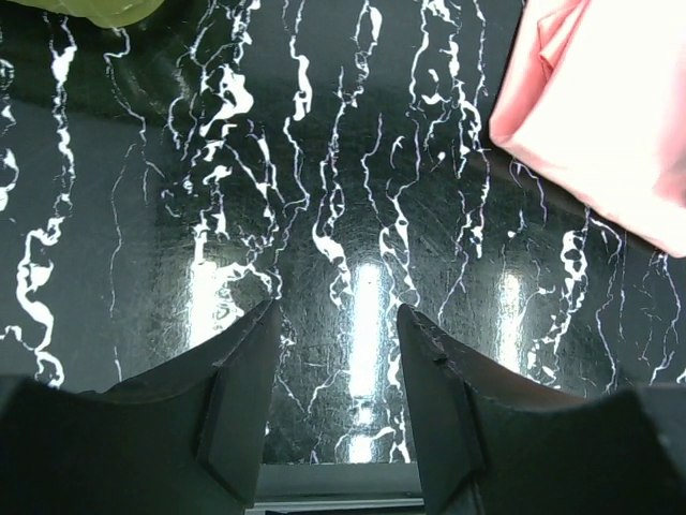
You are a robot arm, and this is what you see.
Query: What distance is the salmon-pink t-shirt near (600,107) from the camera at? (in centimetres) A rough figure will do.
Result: Estimated at 33 centimetres.
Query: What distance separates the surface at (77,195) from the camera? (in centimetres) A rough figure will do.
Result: Estimated at 31 centimetres.
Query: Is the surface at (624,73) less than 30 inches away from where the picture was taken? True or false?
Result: true
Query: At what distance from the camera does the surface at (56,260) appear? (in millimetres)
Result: Roughly 306 millimetres from the viewpoint.
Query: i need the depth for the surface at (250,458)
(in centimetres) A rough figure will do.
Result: Estimated at 11 centimetres.
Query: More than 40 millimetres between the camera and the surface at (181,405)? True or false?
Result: true
